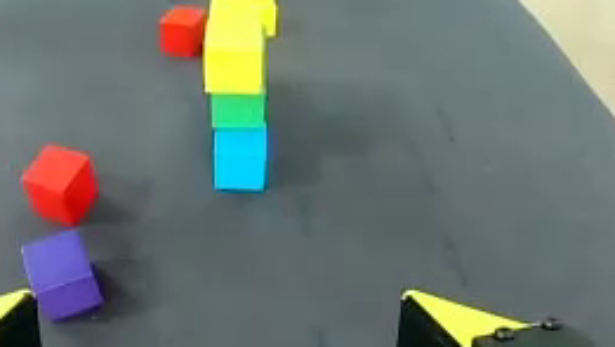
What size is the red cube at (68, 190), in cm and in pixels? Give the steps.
True size ≈ 4.3 cm
Endpoints: (35, 157), (89, 210)
Size in pixels = √((89 − 35)² + (210 − 157)²) = 76 px
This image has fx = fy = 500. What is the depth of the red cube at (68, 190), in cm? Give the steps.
Depth = focal length × true size / size in pixels = 500 × 4.3 / 76 = 28.3 cm
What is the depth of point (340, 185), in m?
0.30
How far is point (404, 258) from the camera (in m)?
0.26
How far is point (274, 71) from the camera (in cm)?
39.2
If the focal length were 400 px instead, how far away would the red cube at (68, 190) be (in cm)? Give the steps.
Depth = focal length × true size / size in pixels = 400 × 4.3 / 76 = 22.6 cm
